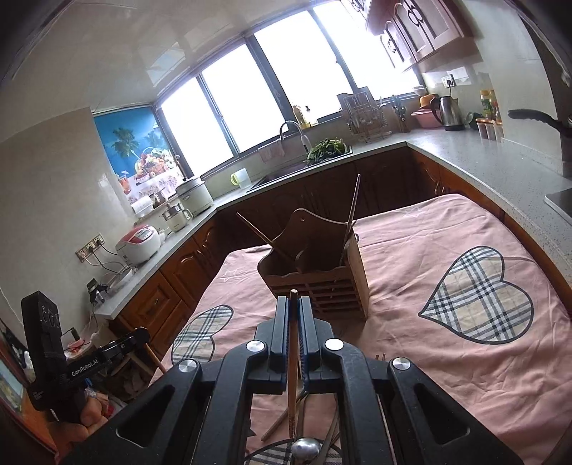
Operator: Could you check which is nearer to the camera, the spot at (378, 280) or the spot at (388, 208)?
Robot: The spot at (378, 280)
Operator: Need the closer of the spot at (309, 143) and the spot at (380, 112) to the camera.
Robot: The spot at (380, 112)
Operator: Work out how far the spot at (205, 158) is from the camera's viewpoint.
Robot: ~2.20 m
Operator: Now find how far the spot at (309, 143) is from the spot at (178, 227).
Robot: ~1.21 m
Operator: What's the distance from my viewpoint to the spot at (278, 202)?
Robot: ~1.48 m
